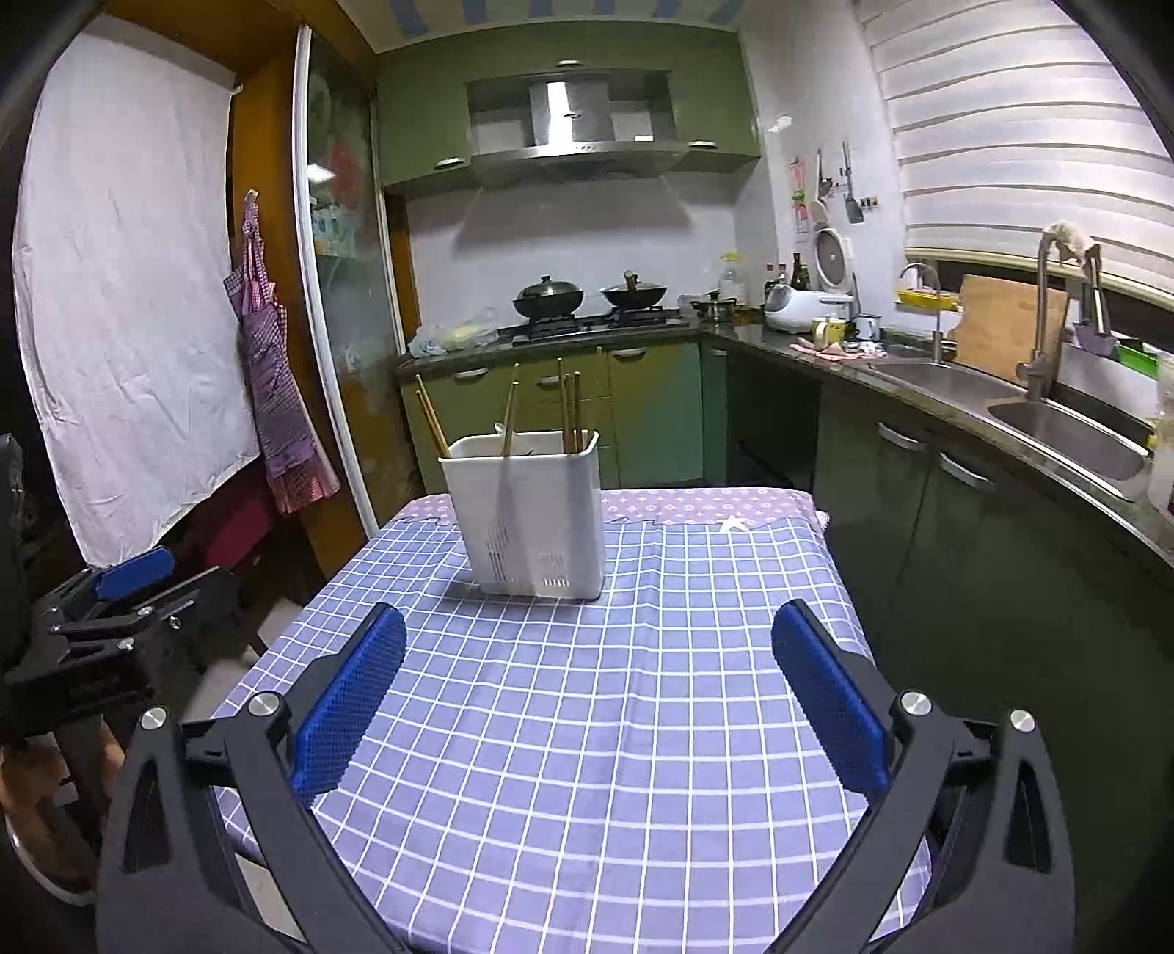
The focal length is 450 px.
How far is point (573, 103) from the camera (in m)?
1.545
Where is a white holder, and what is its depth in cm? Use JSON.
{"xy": [531, 521], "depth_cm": 41.5}
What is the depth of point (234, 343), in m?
1.051
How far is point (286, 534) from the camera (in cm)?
147.9
